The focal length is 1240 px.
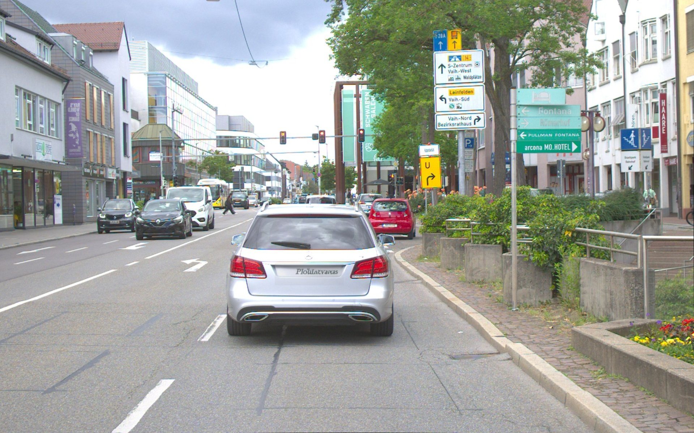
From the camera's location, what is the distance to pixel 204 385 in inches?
399

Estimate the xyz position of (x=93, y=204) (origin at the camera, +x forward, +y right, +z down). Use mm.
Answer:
(70909, -14381, -450)

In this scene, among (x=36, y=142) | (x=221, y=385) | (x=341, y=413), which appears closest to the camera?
(x=341, y=413)

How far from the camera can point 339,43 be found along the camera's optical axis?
130 ft

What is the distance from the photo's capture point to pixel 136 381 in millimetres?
10373

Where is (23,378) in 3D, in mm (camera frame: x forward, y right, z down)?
(10619, -2755, 1422)

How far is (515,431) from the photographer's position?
832 centimetres

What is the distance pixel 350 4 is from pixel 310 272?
31.7m

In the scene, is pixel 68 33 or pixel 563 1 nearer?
pixel 563 1

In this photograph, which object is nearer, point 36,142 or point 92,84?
point 36,142

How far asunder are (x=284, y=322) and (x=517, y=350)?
2.35 m

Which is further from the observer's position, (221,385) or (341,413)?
(221,385)

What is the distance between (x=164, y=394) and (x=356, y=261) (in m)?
3.38

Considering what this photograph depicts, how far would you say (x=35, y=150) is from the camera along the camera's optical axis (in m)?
57.7

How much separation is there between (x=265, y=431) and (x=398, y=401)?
5.07ft

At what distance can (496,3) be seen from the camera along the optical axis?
43.0 meters

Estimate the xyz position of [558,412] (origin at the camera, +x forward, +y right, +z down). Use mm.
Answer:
(8930, 1541, 1436)

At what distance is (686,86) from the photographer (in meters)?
62.3

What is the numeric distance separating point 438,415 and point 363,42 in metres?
32.1

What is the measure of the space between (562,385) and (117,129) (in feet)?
234

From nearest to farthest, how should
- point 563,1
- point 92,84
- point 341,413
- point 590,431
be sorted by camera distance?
point 590,431 < point 341,413 < point 563,1 < point 92,84

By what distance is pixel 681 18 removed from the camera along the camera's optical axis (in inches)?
2452

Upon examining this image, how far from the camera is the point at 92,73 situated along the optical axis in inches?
2790
